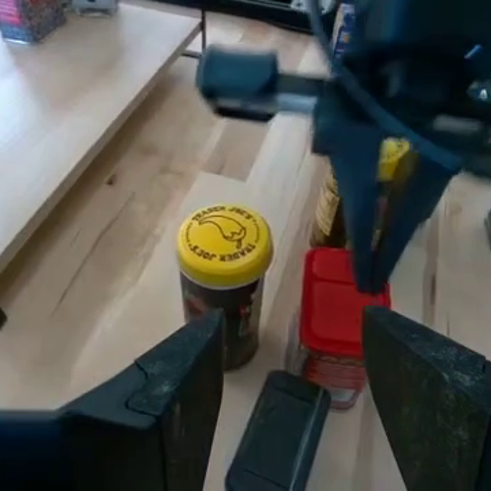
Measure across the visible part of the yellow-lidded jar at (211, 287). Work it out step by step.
Physical size ~ 4.2 cm
Endpoints: (182, 287), (262, 287)
Apparent size = 262 - 182 = 80 px
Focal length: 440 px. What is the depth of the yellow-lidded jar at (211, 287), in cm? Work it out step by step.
Depth = focal length * physical size / apparent size = 440 * 4.2 / 80 = 23.1 cm
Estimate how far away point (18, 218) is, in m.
0.308
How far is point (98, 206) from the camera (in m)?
0.380
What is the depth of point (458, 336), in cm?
31.8
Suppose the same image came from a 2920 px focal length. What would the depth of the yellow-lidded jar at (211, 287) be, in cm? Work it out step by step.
Depth = focal length * physical size / apparent size = 2920 * 4.2 / 80 = 153.3 cm
